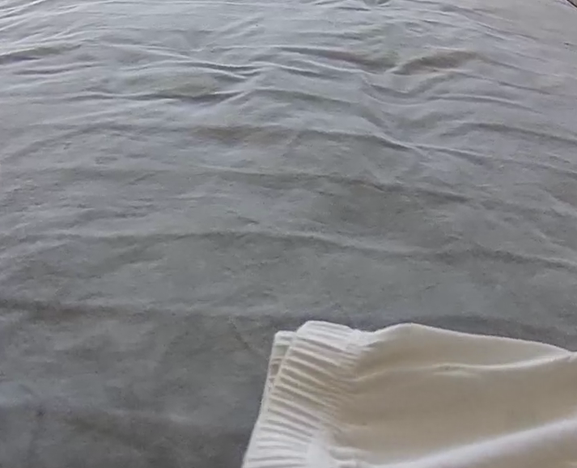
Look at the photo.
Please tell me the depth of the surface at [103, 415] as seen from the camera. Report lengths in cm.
21.3
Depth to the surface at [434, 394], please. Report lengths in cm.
18.3
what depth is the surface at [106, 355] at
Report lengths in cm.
23.8
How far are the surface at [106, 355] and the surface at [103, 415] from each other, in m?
0.032
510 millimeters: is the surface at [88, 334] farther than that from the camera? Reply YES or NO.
NO
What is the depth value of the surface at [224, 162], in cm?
37.1
